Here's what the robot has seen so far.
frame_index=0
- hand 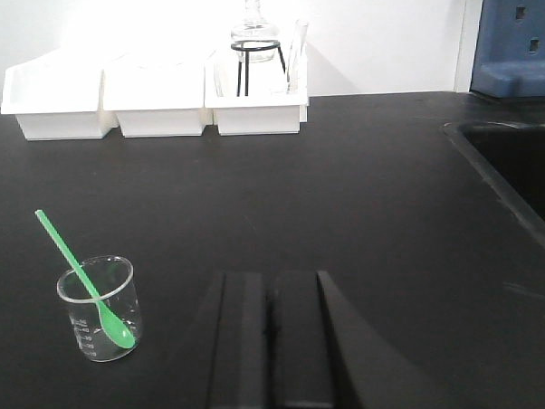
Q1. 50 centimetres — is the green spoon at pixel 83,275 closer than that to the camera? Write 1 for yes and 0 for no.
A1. 1

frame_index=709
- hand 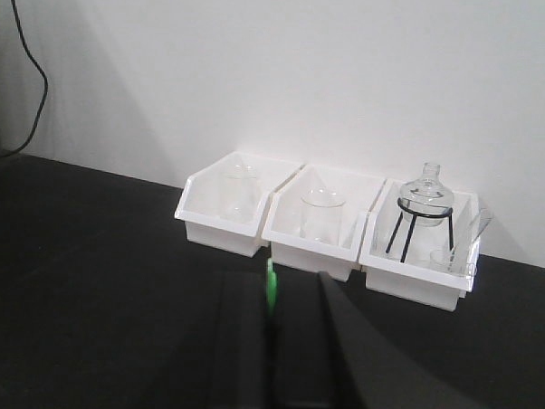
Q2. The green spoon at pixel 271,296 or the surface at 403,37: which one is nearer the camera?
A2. the green spoon at pixel 271,296

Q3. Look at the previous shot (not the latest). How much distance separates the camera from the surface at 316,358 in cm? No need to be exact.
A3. 9 centimetres

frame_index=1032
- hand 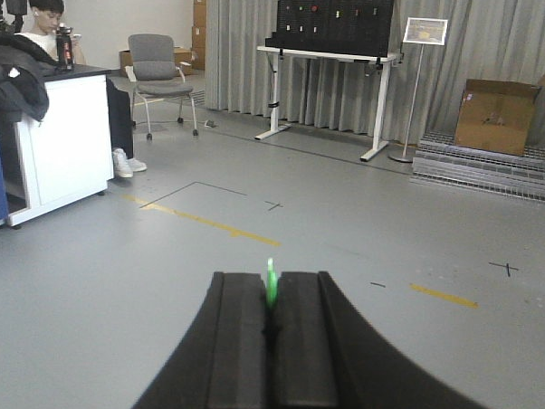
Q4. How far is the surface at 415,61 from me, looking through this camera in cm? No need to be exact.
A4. 398 centimetres

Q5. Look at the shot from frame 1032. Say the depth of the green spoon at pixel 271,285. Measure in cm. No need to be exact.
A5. 11 centimetres

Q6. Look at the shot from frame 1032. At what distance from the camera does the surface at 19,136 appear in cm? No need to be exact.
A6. 225 centimetres

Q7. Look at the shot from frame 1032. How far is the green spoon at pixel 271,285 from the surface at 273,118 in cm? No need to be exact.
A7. 438 centimetres

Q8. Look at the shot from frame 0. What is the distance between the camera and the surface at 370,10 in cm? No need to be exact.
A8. 80 centimetres

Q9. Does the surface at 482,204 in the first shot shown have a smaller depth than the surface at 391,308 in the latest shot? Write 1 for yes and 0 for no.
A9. 1

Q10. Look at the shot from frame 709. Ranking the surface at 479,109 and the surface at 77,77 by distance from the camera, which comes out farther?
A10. the surface at 77,77

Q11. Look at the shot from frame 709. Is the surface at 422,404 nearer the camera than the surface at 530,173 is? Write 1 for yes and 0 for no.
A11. 1

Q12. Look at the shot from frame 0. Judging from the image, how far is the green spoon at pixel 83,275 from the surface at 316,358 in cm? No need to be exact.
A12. 25 centimetres

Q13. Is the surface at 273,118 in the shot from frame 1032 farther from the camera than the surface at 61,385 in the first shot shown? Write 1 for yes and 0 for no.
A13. 1

